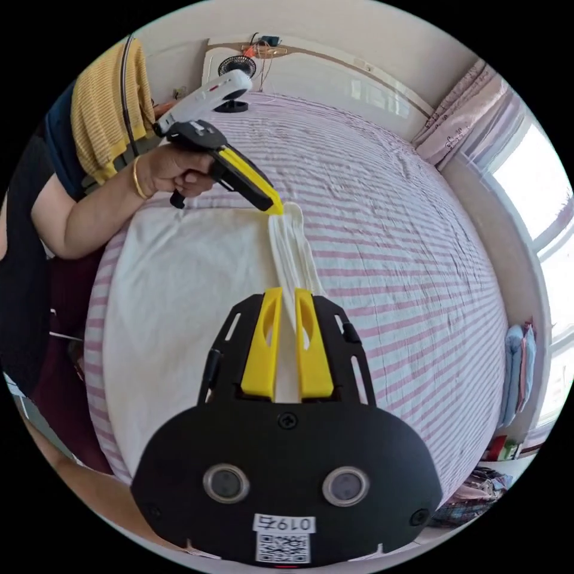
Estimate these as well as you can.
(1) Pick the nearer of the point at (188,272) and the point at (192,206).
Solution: The point at (188,272)
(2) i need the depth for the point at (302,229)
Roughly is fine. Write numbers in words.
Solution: Fourteen inches
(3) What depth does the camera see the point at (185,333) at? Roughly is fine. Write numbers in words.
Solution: Nine inches
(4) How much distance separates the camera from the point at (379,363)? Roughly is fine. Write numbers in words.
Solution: Twelve inches
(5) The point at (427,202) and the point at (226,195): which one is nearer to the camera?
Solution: The point at (226,195)
